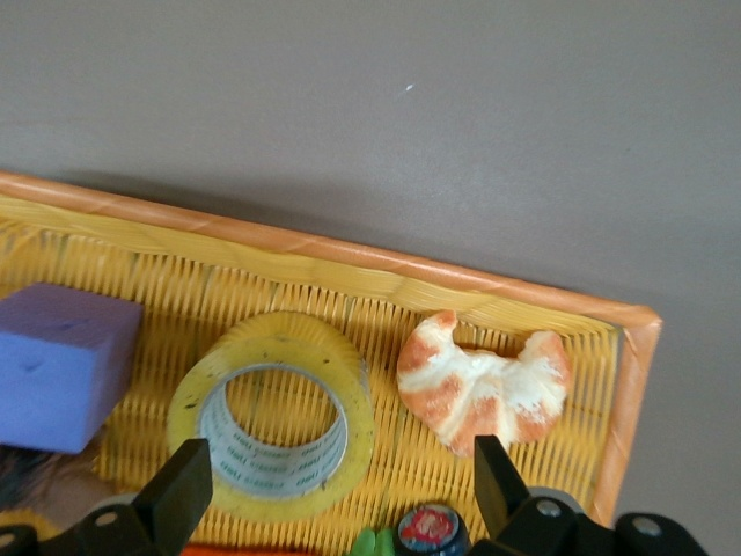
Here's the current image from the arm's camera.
Left or right: which way does the purple block at (59, 360) travel to reach the tape in this shot? Return JSON.
Answer: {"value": "right"}
In camera-relative terms, what left/right, up/down and forward/back movement carries the croissant at (488, 388) to the position of the tape at (274, 415)? Report lengths in inches. Use signs: + is left and down and forward. Return JSON.
Answer: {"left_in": 5.1, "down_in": 1.1, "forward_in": 1.8}
Up or down: which image direction moves the gripper away from the purple block at (59, 360)? Return JSON.
Answer: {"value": "down"}
